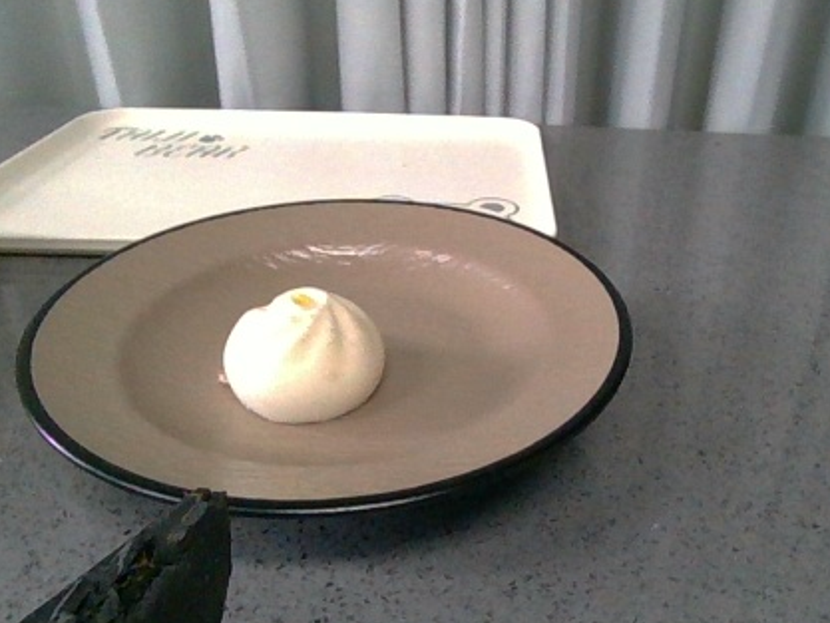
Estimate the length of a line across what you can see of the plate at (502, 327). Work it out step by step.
Real span ≈ 21.3 cm
Edges: (18, 368), (630, 345)
Span in pixels = √((630 - 18)² + (368 - 345)²) = 612 px
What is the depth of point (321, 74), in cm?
73.9
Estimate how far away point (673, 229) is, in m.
0.517
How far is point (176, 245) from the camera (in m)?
0.360
